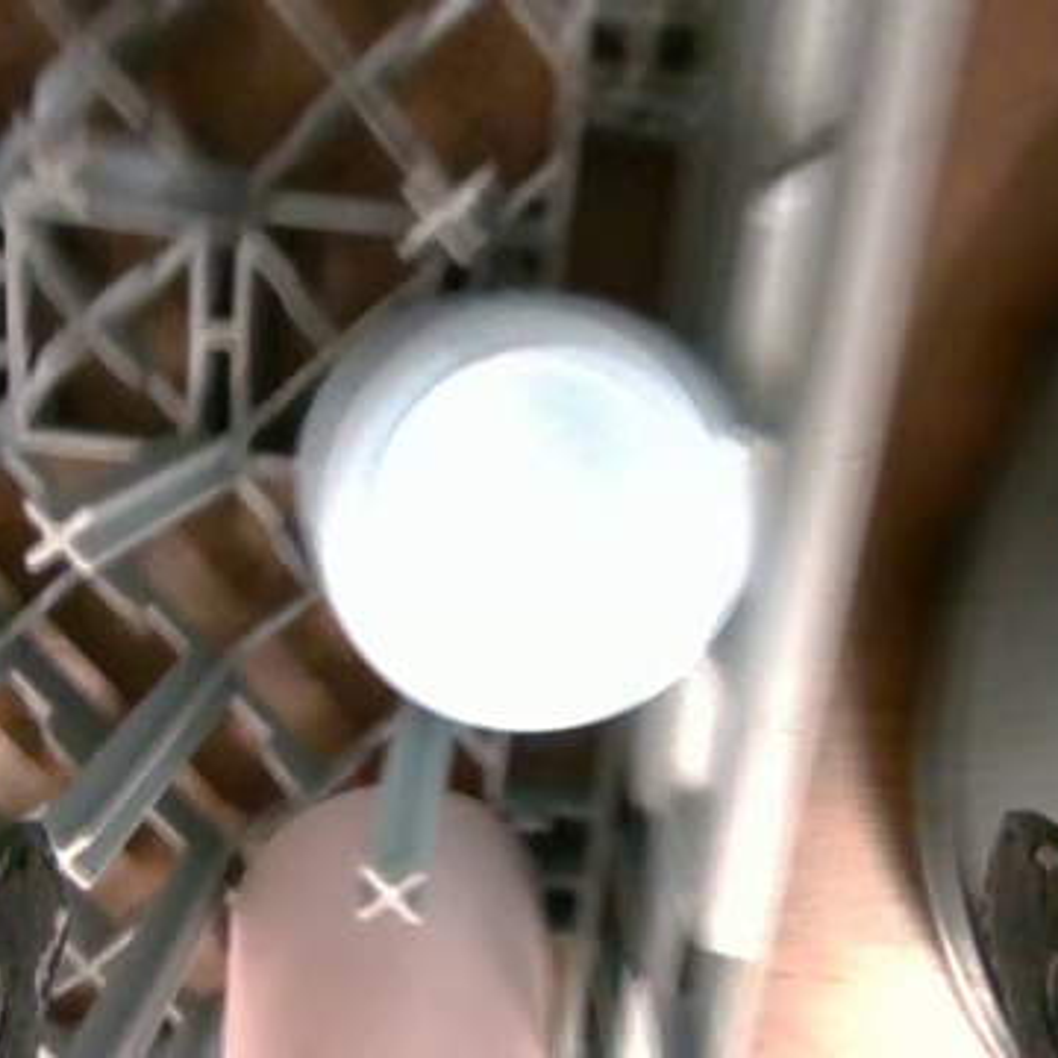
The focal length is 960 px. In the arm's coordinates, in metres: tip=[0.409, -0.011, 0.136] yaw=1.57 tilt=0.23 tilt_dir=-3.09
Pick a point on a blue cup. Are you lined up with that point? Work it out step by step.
Blue cup: pixel (524, 509)
Where the gripper would land: (527, 717)
Error right in the picture: about -0.001 m
Error up in the picture: about 0.029 m
Picture right, in the arm's axes = (cos(yaw), sin(yaw)) = (cos(1.57), sin(1.57)) = (0.001, 1.000)
Picture up, in the arm's axes = (-sin(yaw), cos(yaw)) = (-1.000, 0.001)
Move = error right * picture right + error up * picture up = -0.001 * (0.001, 1.000) + 0.029 * (-1.000, 0.001) = (-0.029, -0.001) m
Target = tip + move = (0.409, -0.011) + (-0.029, -0.001) = (0.380, -0.012) m
Distance to move = sqrt((-0.029)^2 + (-0.001)^2) = 0.029 m
Lined up (within 0.02 m)? 0.029 >= 0.02, so no
